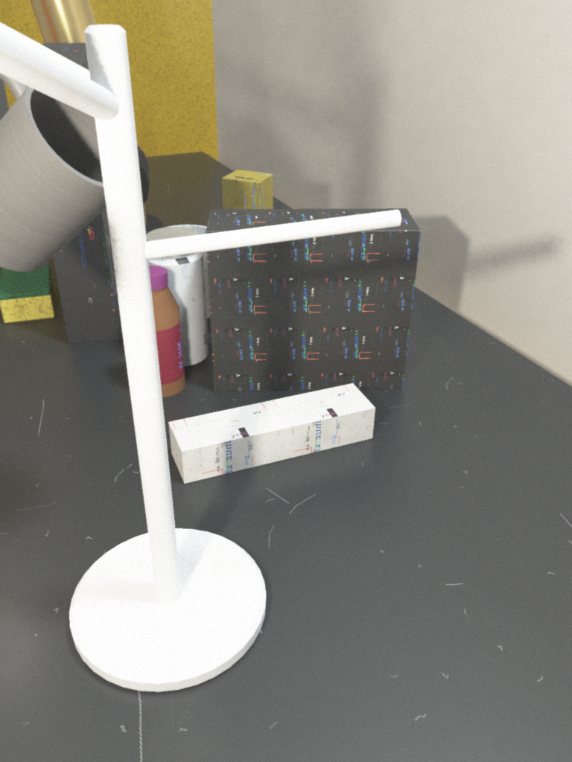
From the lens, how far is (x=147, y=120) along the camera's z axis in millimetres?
2715

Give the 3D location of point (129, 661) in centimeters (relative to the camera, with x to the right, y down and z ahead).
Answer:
(-9.5, 17.1, 42.0)

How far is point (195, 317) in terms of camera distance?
2.356 feet

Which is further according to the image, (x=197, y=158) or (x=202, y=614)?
(x=197, y=158)

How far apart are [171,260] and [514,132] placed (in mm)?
414

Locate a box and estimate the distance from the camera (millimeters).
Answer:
(311,303), 660 millimeters

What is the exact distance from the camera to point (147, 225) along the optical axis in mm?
1041

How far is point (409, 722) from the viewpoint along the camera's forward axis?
403 millimetres

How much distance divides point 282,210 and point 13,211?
329mm

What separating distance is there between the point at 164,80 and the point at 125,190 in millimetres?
2596

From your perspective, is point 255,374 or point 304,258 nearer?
point 304,258

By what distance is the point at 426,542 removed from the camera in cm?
52.7

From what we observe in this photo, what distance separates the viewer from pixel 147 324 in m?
0.35

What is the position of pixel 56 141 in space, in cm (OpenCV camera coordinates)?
(-14.3, -15.0, 43.1)

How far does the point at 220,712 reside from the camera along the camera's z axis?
1.336 ft

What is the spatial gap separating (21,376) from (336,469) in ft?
1.18

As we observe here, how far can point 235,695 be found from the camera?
0.42 m

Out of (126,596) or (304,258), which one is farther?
(304,258)
